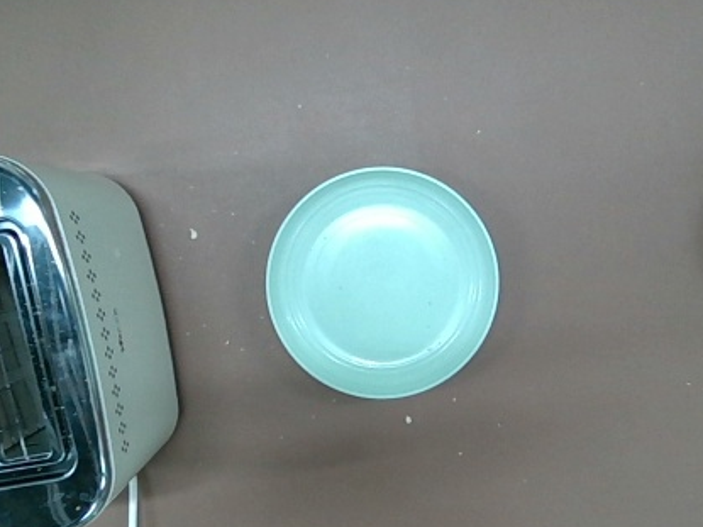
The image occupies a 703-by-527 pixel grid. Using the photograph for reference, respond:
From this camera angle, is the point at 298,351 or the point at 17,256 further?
the point at 298,351

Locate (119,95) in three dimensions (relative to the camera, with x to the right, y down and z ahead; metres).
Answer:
(-0.200, -0.144, 0.581)

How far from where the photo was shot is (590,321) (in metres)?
0.584

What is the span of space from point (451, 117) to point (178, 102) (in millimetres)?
236

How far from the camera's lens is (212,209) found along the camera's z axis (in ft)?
1.920

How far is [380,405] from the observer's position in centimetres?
59.3

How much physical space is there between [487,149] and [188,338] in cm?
31.3

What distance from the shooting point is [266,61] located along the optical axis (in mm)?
577

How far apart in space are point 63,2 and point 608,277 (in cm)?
53.0

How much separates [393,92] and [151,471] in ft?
1.337

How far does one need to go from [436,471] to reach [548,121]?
0.330m

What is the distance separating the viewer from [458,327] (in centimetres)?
57.4

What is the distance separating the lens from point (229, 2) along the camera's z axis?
0.575 m

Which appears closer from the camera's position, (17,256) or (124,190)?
(17,256)

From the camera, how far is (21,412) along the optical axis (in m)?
0.428

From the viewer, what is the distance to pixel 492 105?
0.575 m

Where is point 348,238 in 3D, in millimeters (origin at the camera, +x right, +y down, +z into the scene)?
(-3, -21, 577)

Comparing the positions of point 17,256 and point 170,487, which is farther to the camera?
point 170,487

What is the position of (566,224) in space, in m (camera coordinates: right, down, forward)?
(0.191, -0.034, 0.580)

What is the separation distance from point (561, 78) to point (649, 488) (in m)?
0.383

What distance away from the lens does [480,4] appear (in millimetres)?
571
